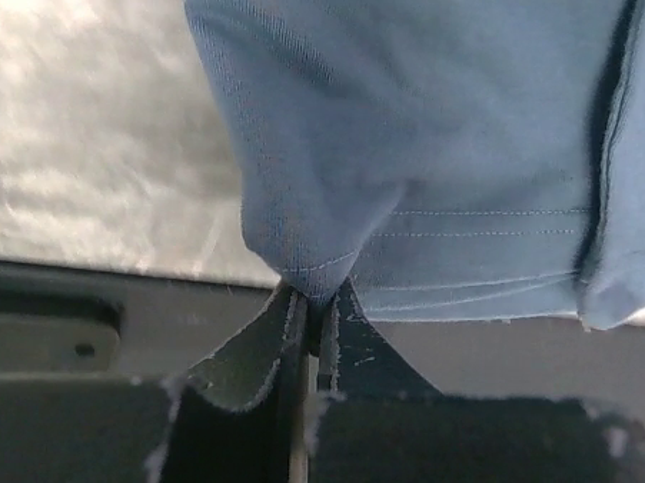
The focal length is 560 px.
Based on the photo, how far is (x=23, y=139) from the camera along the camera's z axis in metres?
0.143

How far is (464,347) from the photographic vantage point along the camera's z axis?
25.9 centimetres

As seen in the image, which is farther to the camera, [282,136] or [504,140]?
[504,140]

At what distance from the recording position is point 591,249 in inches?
8.13

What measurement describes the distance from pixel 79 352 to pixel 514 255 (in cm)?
15.6

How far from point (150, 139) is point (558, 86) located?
0.121 meters

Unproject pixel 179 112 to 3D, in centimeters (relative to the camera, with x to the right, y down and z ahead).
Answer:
(-3.7, -3.4, 14.6)

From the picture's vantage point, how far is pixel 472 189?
0.598 feet

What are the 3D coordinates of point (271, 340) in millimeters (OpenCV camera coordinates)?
(-9, 17, 96)

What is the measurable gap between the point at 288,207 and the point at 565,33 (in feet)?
0.309

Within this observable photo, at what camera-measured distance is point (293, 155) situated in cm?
15.2

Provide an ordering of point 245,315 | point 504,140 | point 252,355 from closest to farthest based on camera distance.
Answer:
point 252,355, point 504,140, point 245,315

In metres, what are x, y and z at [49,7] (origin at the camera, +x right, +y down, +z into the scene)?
(-0.060, -0.051, 0.121)

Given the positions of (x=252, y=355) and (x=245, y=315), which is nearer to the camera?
(x=252, y=355)

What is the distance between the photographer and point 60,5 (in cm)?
12.1

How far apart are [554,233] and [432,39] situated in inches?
3.64

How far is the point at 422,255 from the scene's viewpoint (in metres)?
0.186

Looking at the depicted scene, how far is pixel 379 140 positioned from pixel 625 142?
0.087 metres

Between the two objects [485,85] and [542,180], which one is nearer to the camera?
[485,85]

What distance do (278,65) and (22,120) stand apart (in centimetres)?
6.5

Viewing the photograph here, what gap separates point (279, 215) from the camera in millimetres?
148

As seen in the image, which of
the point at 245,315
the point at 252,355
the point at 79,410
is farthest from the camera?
the point at 245,315

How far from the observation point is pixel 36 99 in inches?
5.35
